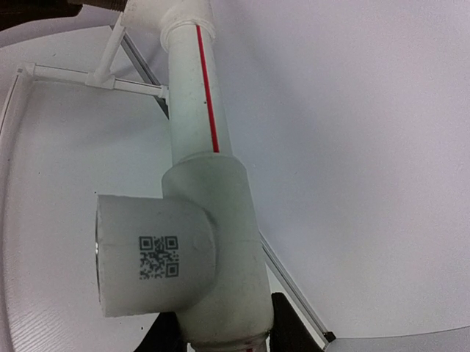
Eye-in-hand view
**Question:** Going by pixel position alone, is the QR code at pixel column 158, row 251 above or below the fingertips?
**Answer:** above

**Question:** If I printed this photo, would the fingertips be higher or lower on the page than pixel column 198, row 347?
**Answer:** higher

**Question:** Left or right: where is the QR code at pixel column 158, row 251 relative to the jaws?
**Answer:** left

